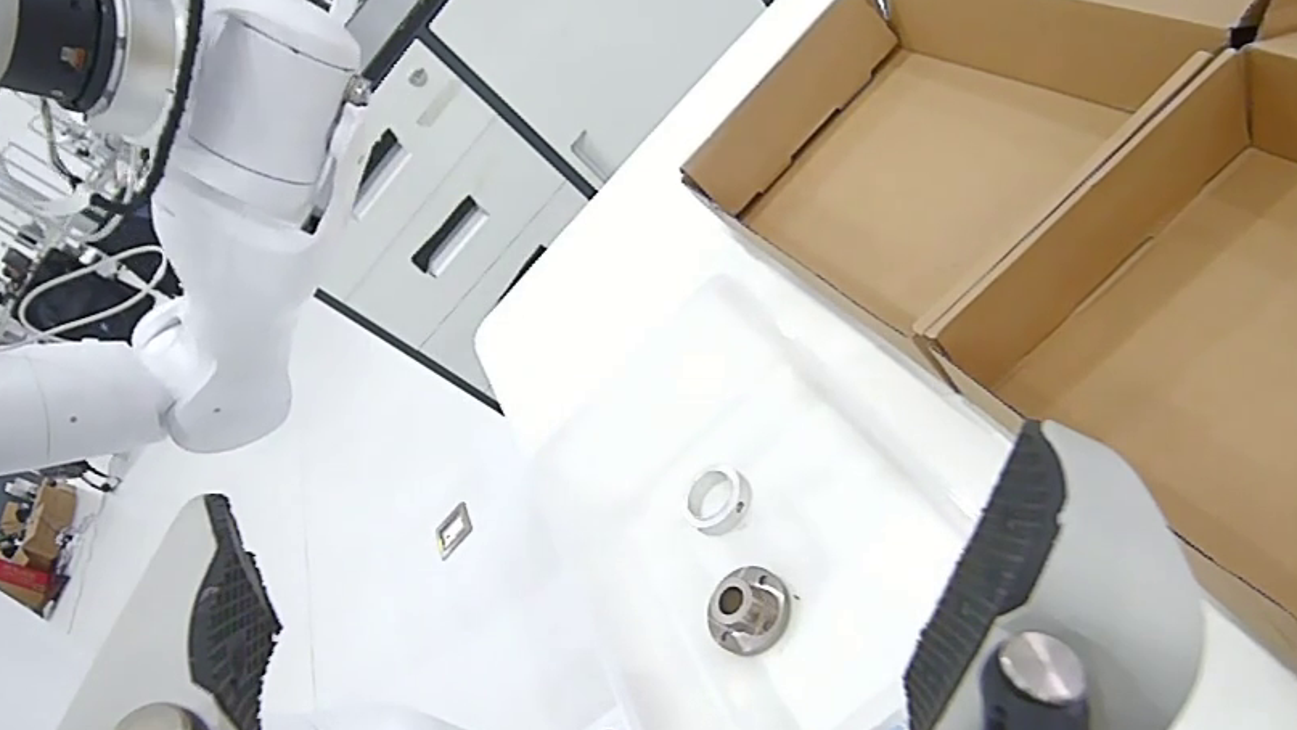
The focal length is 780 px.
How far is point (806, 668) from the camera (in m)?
0.446
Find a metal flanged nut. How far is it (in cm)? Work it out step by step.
Location: (751, 602)
Edges: (728, 651), (768, 570)
Apparent size = sqrt((768 - 728)^2 + (651 - 570)^2) = 90 px
Actual size: about 5.5 cm
Depth = focal length * actual size / apparent size = 780 * 5.5 / 90 = 47.7 cm
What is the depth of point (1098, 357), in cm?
41.0
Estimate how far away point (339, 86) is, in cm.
41.0
